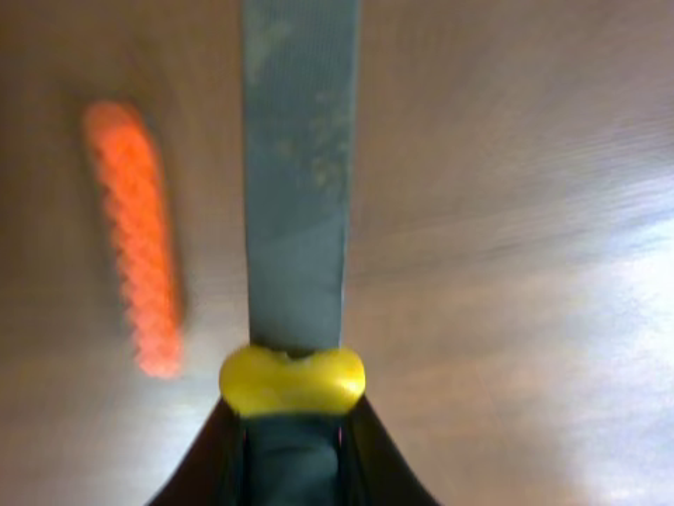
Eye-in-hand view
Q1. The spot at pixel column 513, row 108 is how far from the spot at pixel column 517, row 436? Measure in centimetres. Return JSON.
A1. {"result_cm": 18.3}

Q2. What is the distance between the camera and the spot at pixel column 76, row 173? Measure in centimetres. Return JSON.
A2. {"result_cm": 20.0}

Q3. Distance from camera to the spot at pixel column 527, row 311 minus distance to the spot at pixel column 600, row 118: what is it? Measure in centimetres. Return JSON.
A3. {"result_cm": 3.8}

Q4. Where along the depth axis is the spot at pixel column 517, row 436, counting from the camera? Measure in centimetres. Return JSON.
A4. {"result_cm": 26.9}

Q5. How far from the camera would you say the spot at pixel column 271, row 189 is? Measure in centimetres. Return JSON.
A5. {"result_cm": 6.7}

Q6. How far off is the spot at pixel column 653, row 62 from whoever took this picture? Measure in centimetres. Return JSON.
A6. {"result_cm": 18.9}

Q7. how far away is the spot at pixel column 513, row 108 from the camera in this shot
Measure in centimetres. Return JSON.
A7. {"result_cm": 19.5}

